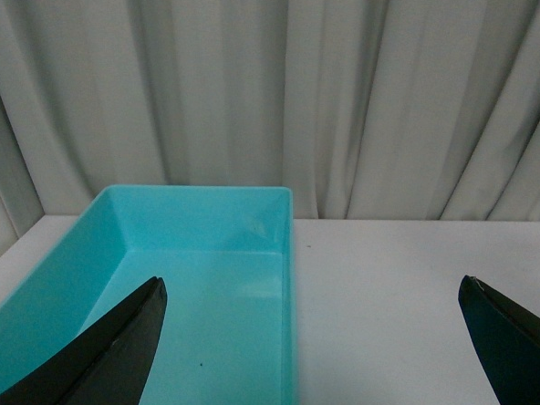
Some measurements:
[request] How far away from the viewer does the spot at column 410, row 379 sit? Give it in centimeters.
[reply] Estimated at 34.8cm.
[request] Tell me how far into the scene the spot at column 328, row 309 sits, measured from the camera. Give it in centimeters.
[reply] Approximately 42.6cm.
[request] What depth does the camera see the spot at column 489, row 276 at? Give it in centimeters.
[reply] 47.5cm from the camera.
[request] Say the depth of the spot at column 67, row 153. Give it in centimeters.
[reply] Depth: 52.7cm.
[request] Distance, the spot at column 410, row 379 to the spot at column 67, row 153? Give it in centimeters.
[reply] Around 52.4cm, point to point.
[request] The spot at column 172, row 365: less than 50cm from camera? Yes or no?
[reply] Yes.
